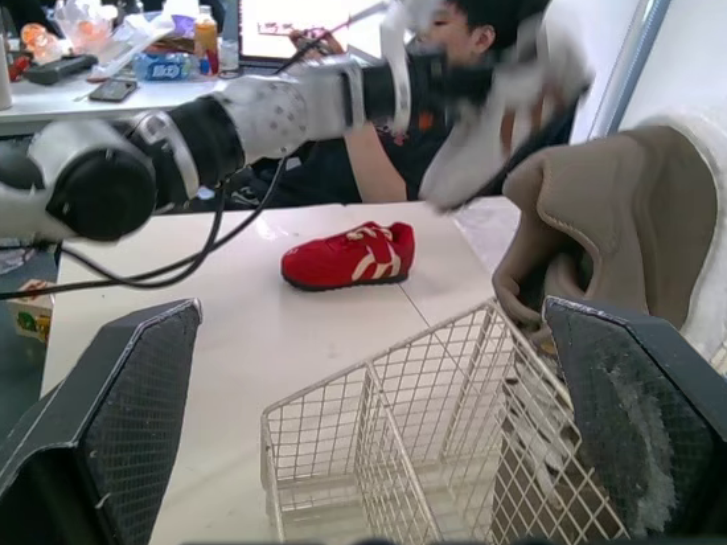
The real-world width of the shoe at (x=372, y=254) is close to 6.2 centimetres.
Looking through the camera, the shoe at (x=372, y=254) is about 59.9 centimetres away.
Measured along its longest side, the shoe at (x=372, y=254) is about 15.8 centimetres.
